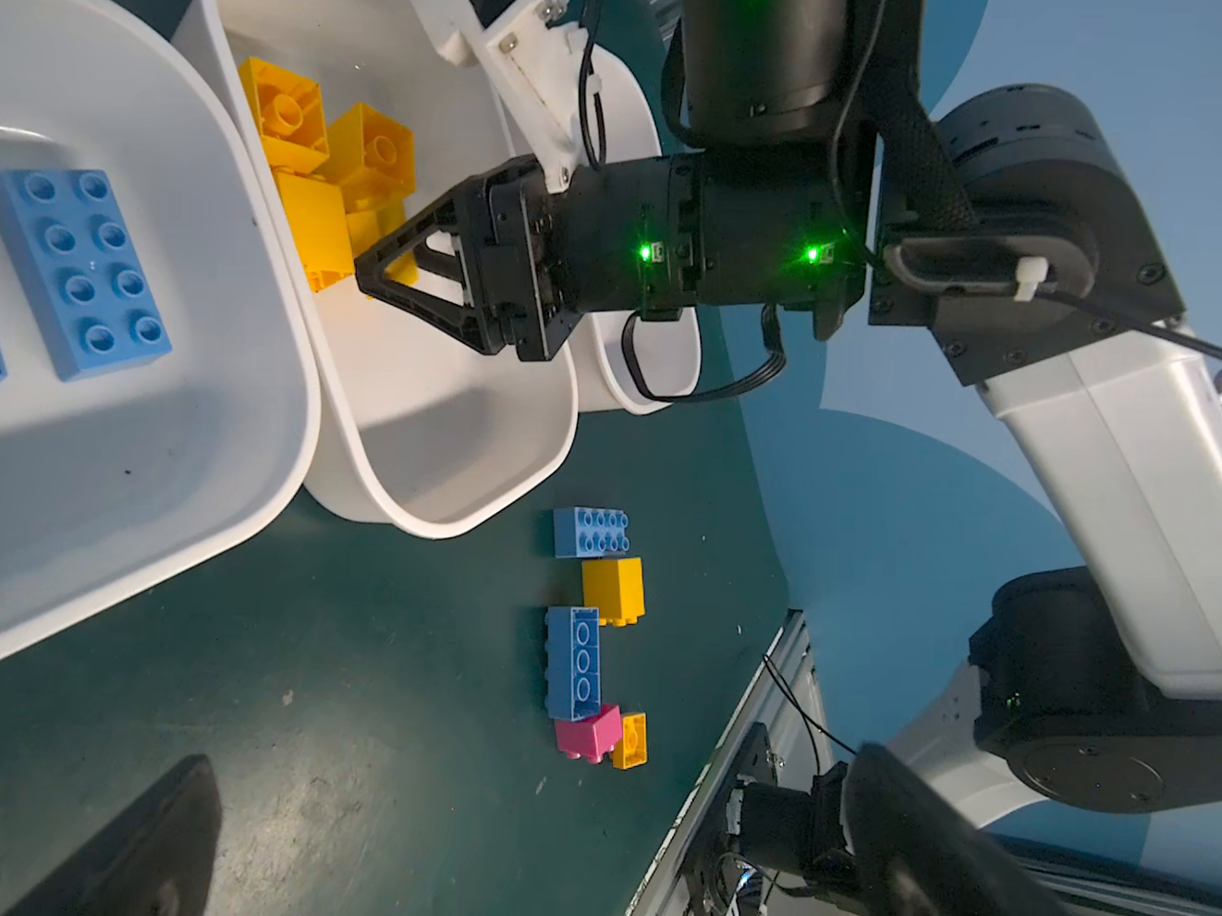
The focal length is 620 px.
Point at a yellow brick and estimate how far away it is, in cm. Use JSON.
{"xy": [609, 575], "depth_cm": 43.7}
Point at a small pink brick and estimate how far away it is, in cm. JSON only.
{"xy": [590, 737], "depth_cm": 38.6}
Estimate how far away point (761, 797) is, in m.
0.540
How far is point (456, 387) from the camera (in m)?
0.367
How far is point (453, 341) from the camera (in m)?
0.371
